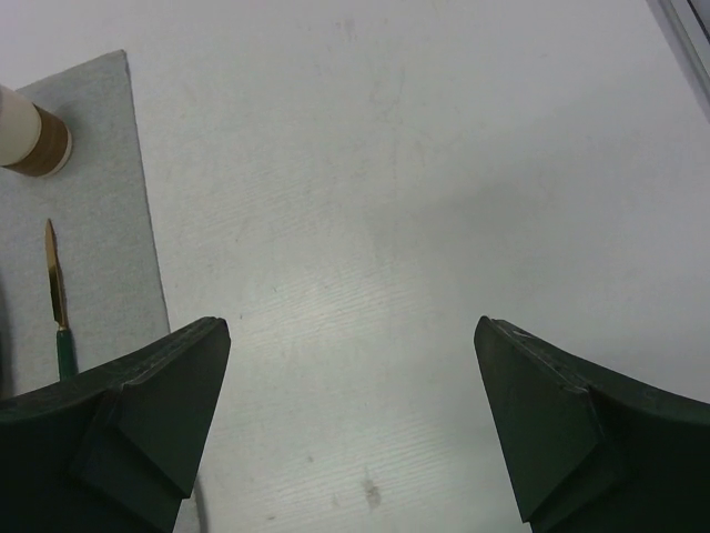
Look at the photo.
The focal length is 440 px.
**Could you estimate how far pixel (661, 62) is from the camera?**
34.0 cm.

**Give the depth of the cup located at (32, 136) relative to the camera.**
It's about 41.0 cm away.

**Work out how far pixel (385, 512) is from the camera's viewpoint.**
Its depth is about 33.3 cm.

